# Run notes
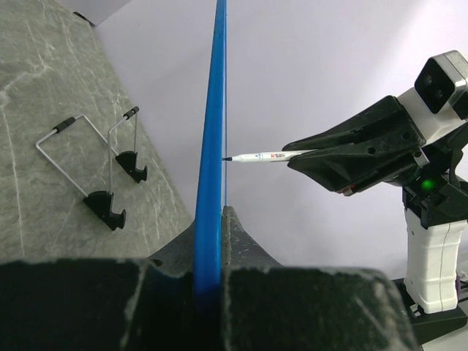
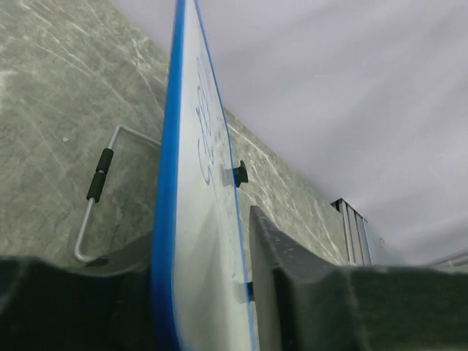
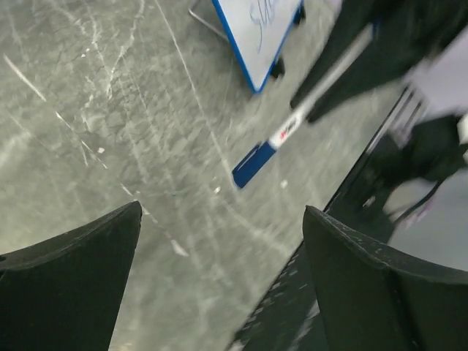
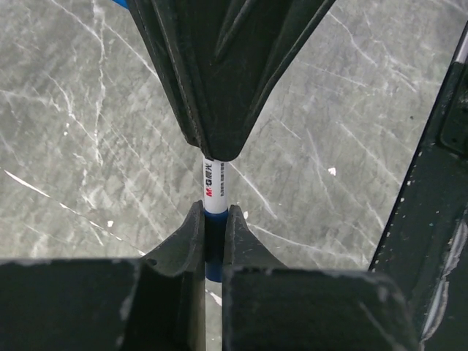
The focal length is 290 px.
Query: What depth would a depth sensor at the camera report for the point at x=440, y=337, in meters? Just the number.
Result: 0.265
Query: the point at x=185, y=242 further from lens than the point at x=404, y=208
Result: No.
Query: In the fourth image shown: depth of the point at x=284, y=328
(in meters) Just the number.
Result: 0.030
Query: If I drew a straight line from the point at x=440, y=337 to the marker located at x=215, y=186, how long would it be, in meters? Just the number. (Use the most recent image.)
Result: 0.291
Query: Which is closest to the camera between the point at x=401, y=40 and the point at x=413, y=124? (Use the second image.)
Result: point at x=401, y=40
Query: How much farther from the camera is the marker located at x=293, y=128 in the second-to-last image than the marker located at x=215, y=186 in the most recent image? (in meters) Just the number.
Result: 0.080
